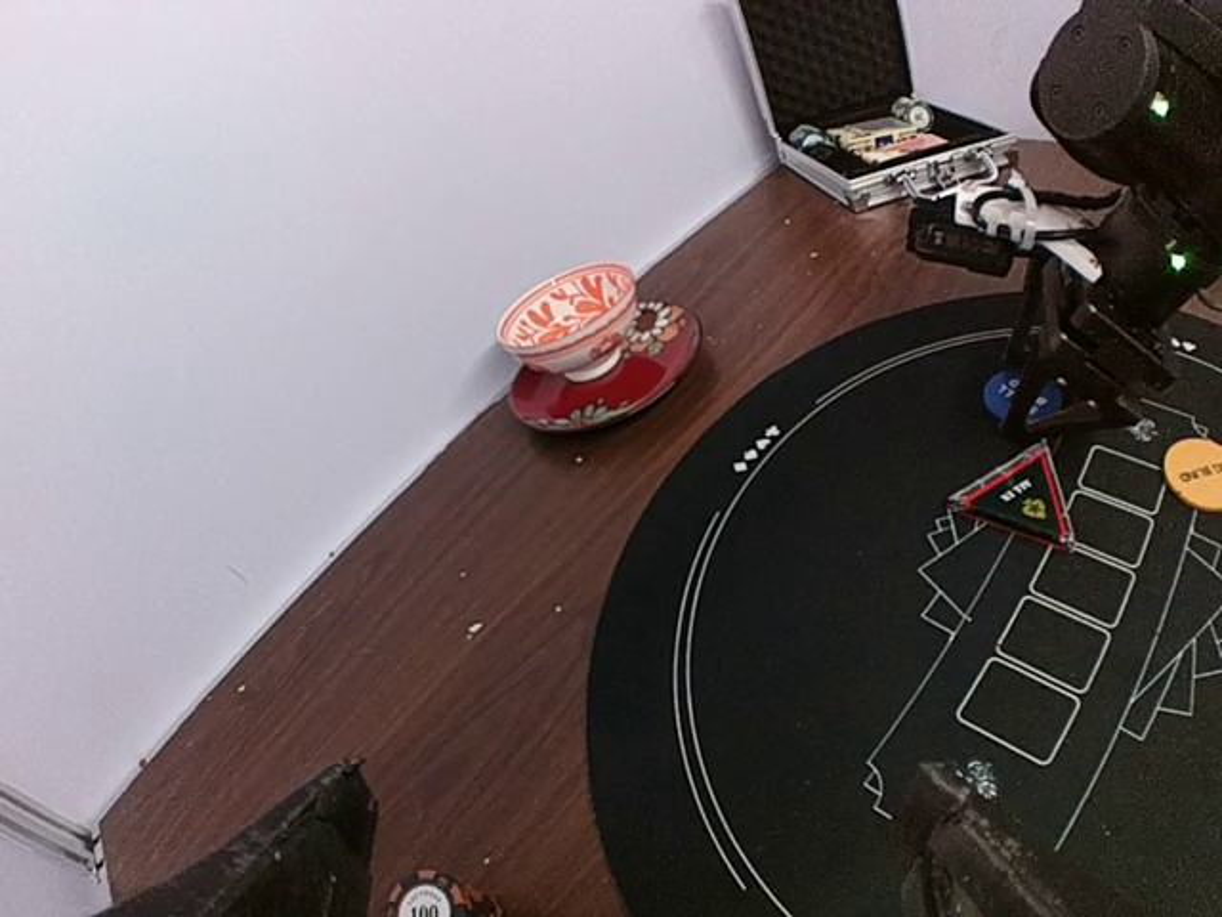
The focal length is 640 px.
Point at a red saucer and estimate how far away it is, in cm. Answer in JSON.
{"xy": [548, 402], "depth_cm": 49.1}
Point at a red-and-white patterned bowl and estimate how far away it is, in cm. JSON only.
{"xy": [579, 335], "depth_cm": 43.5}
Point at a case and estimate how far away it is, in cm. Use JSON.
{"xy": [829, 58], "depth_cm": 62.7}
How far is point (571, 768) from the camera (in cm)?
28.1
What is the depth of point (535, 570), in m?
0.38
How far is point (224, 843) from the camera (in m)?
0.31
